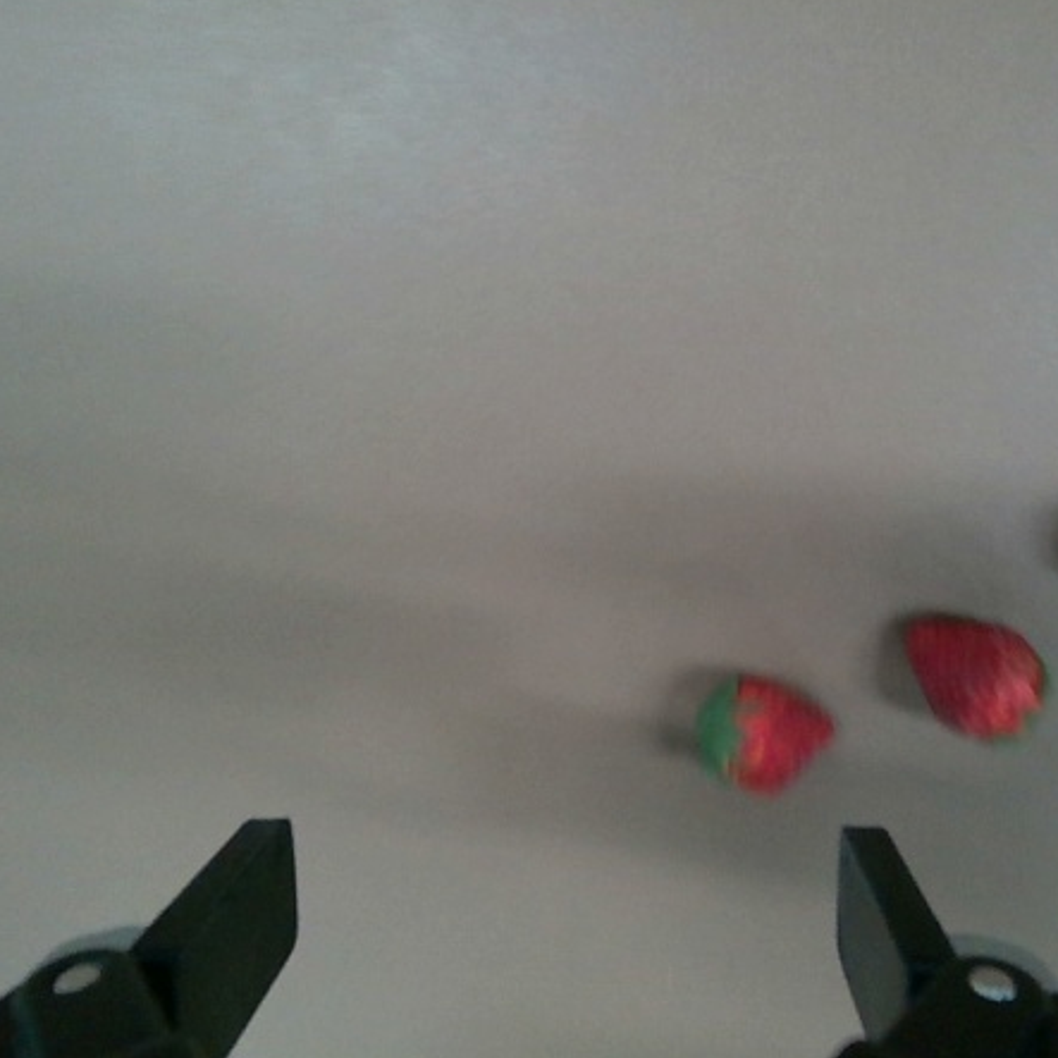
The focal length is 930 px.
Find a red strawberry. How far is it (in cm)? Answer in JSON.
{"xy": [977, 669], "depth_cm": 24.2}
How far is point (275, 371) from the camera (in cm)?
25.3
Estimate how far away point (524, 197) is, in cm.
24.0
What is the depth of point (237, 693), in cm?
27.4
